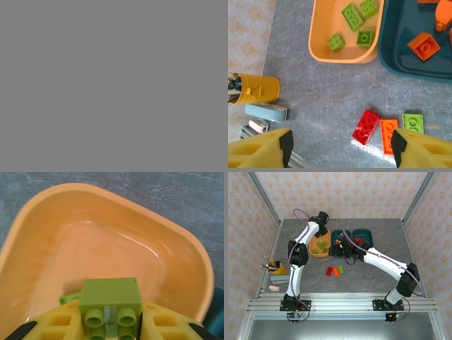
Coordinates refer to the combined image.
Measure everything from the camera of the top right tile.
You're trying to reach the red brick seen at (366, 126). Move left or right?
=> right
how far ahead of the gripper tips is the red brick seen at (366, 126) along its axis
=> approximately 14.0 cm
